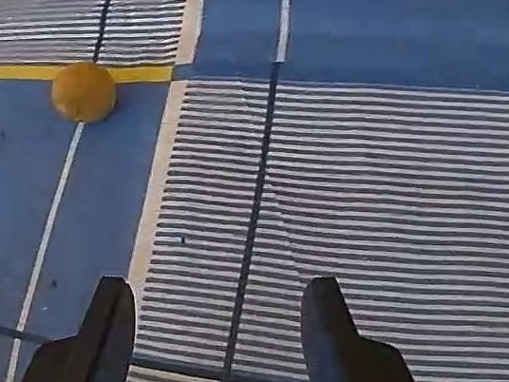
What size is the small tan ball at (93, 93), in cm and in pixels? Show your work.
True span ≈ 2.7 cm
Edge pixels: (50, 93), (118, 93)
Apparent span = 118 − 50 = 68 px
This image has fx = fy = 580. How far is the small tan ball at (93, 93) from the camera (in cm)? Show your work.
Distance from the camera = focal length × true span ÷ apparent span = 580 × 2.7 ÷ 68 = 23.0 cm
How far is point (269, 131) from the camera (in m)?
0.204
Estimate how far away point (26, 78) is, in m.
0.246
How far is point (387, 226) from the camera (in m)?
0.179
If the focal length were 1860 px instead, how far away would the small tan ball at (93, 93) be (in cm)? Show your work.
Distance from the camera = focal length × true span ÷ apparent span = 1860 × 2.7 ÷ 68 = 73.9 cm
